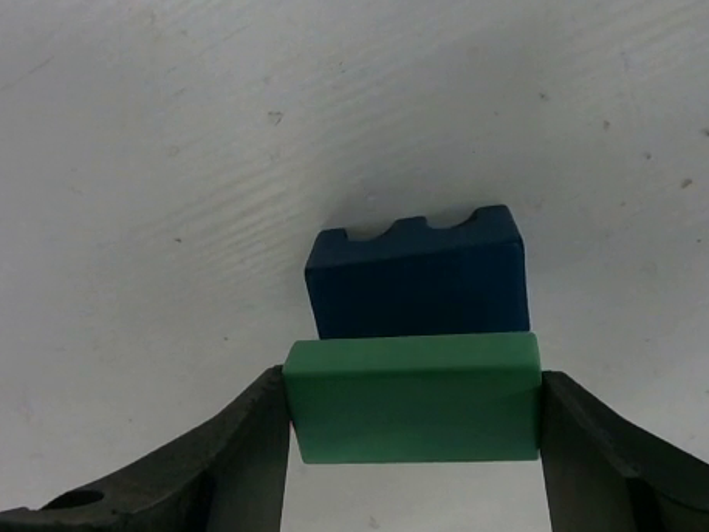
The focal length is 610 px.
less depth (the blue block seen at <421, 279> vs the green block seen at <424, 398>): The green block
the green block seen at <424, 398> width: 0.03 meters
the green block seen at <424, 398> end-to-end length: 0.05 meters
